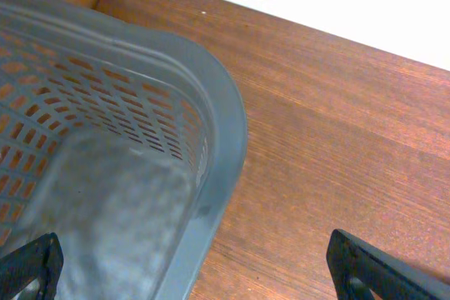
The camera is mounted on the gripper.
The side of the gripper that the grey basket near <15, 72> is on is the left.
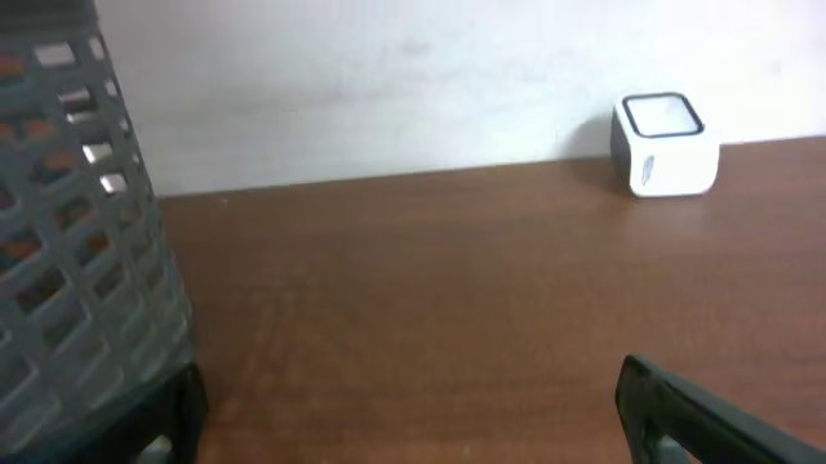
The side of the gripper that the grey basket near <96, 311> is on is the left.
